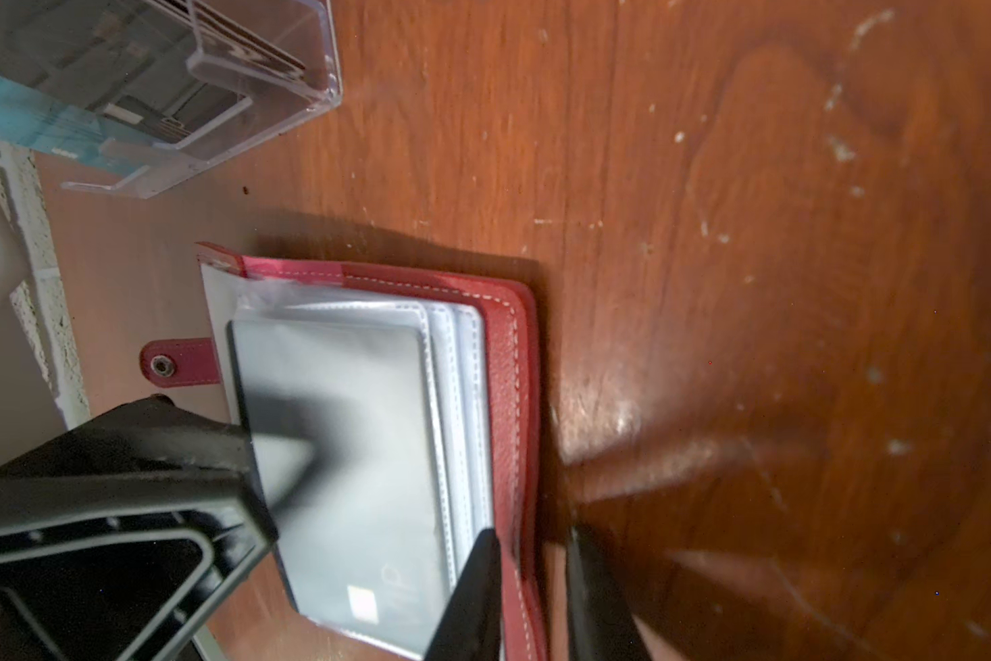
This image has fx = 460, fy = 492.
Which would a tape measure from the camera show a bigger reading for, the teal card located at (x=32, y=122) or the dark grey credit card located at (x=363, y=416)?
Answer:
the teal card
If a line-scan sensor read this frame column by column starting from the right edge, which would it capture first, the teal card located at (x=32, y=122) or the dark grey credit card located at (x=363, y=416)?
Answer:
the dark grey credit card
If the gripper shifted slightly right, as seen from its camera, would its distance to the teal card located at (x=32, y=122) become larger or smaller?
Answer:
larger
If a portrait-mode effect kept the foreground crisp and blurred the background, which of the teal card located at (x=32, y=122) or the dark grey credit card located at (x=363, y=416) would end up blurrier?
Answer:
the teal card
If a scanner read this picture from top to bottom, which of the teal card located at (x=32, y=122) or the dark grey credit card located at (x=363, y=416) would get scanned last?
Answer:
the dark grey credit card
